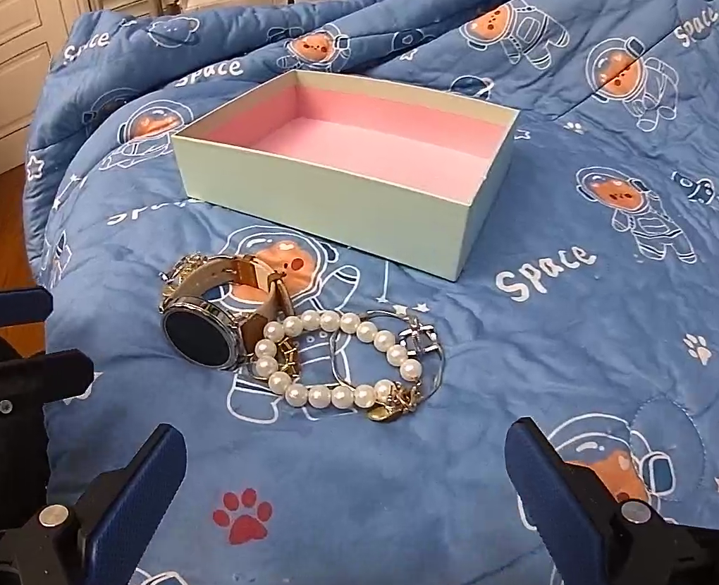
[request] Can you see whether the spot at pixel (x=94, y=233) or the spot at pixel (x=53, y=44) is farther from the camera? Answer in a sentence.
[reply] For the spot at pixel (x=94, y=233) versus the spot at pixel (x=53, y=44), the deeper object is the spot at pixel (x=53, y=44).
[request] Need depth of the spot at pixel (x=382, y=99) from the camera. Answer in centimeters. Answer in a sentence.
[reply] In this image, the depth of the spot at pixel (x=382, y=99) is roughly 33.0 cm.
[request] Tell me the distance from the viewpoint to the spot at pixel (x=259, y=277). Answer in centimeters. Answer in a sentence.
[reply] Measured from the camera, the spot at pixel (x=259, y=277) is 22.5 cm away.
